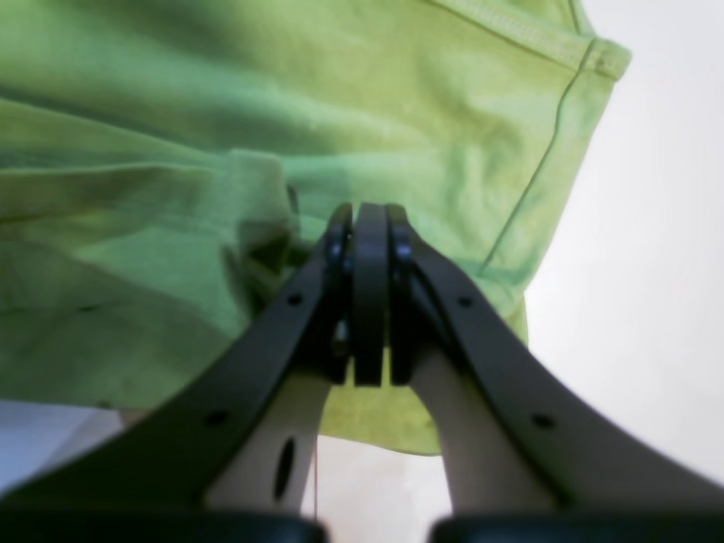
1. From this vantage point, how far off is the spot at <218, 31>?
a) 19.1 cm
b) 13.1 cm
b
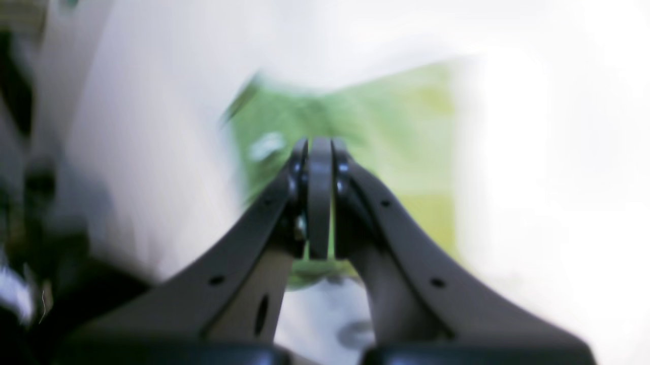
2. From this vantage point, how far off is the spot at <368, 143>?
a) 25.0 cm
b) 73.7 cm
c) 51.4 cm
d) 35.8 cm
a
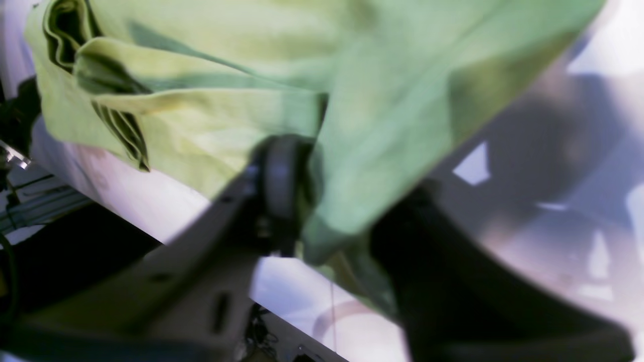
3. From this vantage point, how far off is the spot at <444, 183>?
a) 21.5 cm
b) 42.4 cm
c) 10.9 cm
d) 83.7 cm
c
